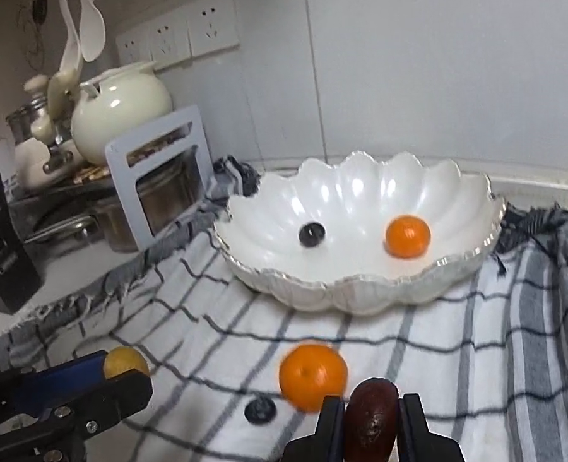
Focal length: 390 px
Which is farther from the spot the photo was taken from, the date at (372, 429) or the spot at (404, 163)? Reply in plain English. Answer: The spot at (404, 163) is deeper.
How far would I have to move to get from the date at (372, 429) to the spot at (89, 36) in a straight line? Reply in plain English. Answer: Looks like 62.1 centimeters.
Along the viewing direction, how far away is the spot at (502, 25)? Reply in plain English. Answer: Approximately 35.1 centimeters.
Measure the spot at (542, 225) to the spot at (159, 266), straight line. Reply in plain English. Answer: About 44.4 centimeters.
